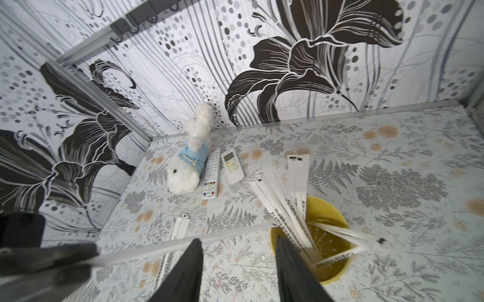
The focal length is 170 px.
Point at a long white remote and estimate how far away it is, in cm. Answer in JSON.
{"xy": [210, 183], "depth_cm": 55.4}
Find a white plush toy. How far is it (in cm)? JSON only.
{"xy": [187, 162], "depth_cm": 55.0}
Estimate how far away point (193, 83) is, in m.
0.595
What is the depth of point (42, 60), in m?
0.589
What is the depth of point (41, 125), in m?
0.585
